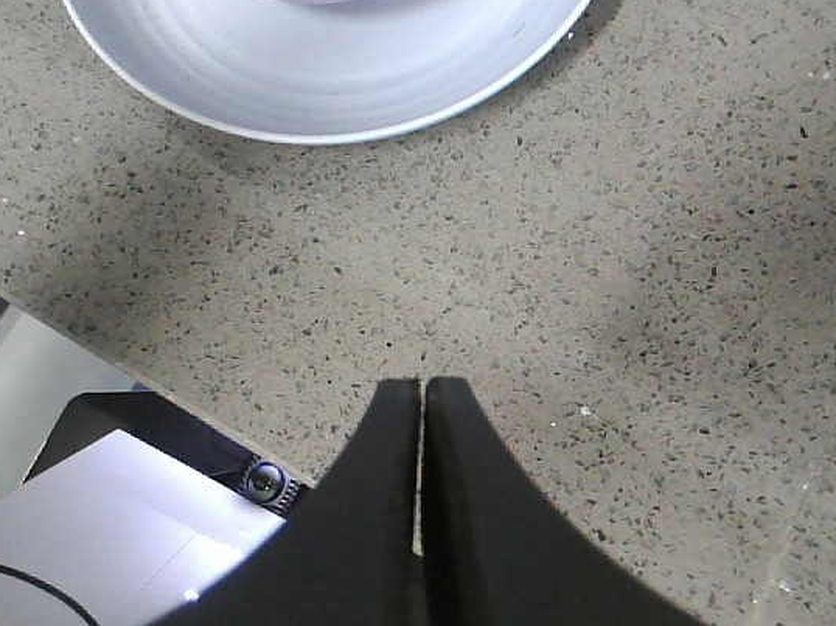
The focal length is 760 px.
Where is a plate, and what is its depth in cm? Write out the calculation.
Location: (336, 69)
Endpoints: (72, 20), (575, 20)
Size in the image = 575 - 72 = 503 px
Physical size ≈ 17.7 cm
Depth = focal length · physical size / size in the image = 760 · 17.7 / 503 = 26.7 cm
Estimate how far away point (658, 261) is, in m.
0.27
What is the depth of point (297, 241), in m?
0.28
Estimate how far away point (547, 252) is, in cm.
27.0
